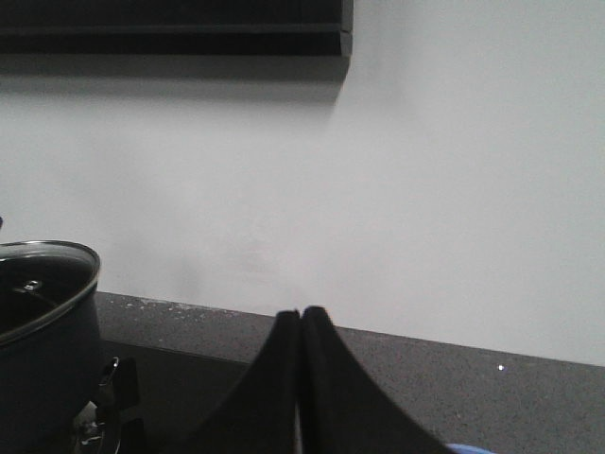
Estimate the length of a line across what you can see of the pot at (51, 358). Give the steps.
True size ≈ 15.4 cm
Edges: (51, 241), (51, 433)
Size in pixels = 433 − 241 = 192 px
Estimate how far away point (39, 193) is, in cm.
61.2
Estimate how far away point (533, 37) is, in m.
0.411
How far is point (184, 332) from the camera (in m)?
0.552
